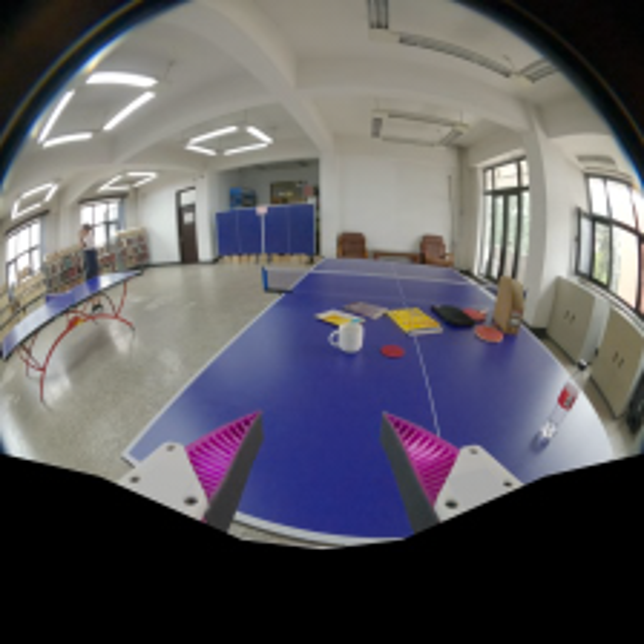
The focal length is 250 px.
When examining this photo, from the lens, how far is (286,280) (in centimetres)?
172.2

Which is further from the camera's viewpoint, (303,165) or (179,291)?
(303,165)

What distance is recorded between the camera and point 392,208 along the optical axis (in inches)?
233.77

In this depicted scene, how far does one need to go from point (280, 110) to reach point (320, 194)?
2.572 metres

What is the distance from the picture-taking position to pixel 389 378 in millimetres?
778

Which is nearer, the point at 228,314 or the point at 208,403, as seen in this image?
the point at 208,403

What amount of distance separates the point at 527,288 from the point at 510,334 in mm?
2769

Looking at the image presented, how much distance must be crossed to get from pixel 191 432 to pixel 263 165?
30.911ft

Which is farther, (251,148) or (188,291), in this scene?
(251,148)

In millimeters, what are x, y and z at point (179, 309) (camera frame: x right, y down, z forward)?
(-2386, -204, 3727)

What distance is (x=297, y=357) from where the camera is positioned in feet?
2.963

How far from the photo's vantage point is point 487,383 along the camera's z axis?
70.1 centimetres

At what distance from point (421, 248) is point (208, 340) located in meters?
5.506

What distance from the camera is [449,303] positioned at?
147.4 centimetres

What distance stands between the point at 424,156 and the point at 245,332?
670.0 centimetres

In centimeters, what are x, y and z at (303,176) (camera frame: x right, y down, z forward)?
(-67.8, -514.5, 790.1)

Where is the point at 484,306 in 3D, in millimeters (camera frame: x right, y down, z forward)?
(1084, -101, 1428)

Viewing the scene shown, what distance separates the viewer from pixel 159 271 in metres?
6.866

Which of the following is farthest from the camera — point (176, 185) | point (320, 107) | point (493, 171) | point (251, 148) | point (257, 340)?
point (176, 185)

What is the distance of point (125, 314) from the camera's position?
3.447m

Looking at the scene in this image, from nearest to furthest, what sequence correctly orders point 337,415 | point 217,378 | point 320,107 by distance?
point 337,415
point 217,378
point 320,107

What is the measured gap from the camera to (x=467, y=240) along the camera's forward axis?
18.925ft

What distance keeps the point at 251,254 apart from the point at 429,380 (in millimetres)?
6975
